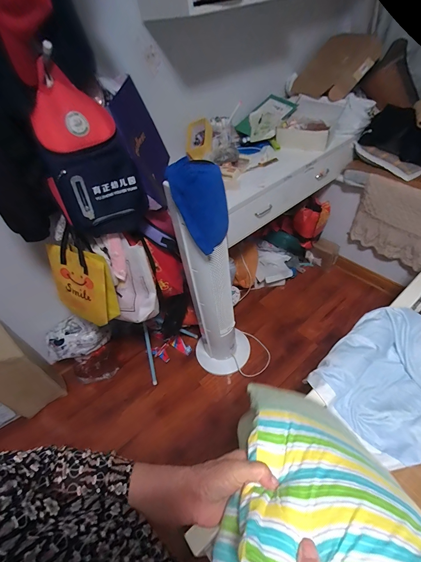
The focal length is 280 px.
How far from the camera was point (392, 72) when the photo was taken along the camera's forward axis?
1.341m

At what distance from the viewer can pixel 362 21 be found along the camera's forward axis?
1399 mm

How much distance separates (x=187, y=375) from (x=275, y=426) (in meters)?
1.098

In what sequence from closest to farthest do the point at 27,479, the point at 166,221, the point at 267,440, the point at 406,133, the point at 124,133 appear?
the point at 27,479, the point at 267,440, the point at 124,133, the point at 166,221, the point at 406,133

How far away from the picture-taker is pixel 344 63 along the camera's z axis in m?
1.327

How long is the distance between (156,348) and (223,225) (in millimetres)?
885

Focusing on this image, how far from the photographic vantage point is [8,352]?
119.3 centimetres

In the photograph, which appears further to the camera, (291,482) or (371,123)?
(371,123)

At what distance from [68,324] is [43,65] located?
1.030 m

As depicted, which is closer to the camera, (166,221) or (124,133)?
(124,133)

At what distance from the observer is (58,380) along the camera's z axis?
1420 mm

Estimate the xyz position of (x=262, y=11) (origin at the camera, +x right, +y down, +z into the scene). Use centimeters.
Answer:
(21.0, -109.1, 112.6)

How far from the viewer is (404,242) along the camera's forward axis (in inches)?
53.61

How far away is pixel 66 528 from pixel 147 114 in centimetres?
106.7

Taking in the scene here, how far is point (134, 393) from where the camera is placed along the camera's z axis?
55.24 inches

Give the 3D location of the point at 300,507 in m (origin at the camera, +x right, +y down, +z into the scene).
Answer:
(0.092, 0.232, 0.285)

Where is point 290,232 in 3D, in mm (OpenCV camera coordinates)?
(468, -282, 1627)

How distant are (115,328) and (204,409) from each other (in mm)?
615

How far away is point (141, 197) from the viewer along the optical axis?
2.761 ft

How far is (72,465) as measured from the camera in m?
0.344

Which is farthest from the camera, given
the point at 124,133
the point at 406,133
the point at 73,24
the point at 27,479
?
the point at 406,133

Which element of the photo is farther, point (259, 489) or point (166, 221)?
point (166, 221)

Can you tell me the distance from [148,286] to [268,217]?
24.01 inches
